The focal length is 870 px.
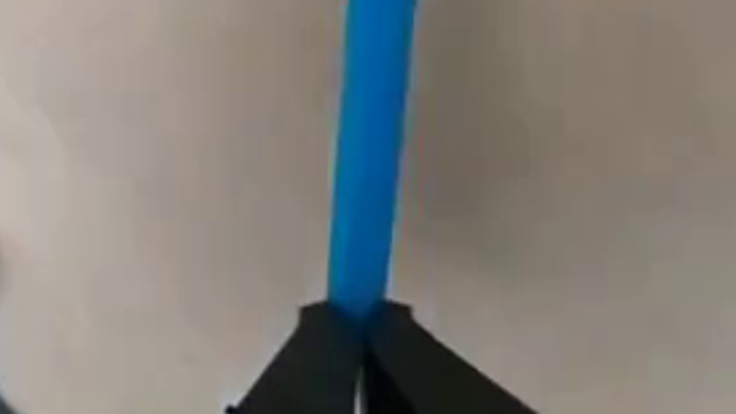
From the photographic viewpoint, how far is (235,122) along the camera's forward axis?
0.119 m

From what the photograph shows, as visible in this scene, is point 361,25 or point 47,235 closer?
point 361,25

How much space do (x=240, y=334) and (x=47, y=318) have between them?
1.35 inches

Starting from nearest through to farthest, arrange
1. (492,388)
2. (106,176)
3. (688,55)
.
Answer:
(492,388), (688,55), (106,176)

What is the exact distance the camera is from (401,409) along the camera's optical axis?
3.15 inches

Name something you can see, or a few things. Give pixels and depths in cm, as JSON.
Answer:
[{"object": "blue pen", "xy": [390, 1], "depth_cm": 9.0}]

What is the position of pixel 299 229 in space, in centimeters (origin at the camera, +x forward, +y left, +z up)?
(12.6, 1.0, -0.3)

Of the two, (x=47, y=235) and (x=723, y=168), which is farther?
(x=47, y=235)

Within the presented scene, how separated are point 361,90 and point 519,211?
0.036 metres

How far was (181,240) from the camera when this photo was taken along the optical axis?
13.0cm

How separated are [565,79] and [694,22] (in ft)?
0.051

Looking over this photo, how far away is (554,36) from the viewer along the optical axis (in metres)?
0.108

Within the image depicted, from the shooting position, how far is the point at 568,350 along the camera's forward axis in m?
0.128

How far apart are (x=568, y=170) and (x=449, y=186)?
0.015 meters

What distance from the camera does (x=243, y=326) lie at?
0.136m

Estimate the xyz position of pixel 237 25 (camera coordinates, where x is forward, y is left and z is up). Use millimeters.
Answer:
(113, 17, 24)

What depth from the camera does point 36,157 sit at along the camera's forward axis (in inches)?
5.00

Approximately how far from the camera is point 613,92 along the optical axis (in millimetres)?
110
